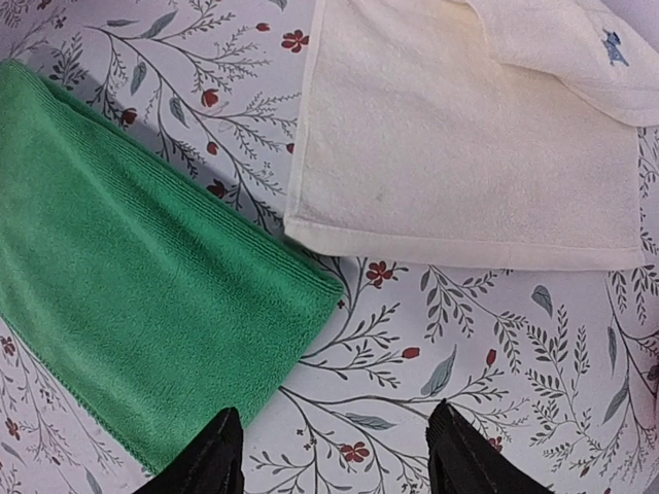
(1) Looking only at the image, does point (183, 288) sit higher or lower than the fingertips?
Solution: Higher.
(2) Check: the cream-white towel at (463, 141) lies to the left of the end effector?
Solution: No.
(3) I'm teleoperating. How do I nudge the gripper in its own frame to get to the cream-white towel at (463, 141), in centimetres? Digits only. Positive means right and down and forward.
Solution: (7.4, -6.2, 12.7)
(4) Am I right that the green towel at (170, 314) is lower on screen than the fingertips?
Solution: No.
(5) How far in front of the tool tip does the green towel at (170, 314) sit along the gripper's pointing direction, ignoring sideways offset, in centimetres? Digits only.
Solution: 7.3
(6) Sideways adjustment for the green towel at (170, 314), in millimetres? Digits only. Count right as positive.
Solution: -84
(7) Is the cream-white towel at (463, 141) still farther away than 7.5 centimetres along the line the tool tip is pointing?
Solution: Yes.
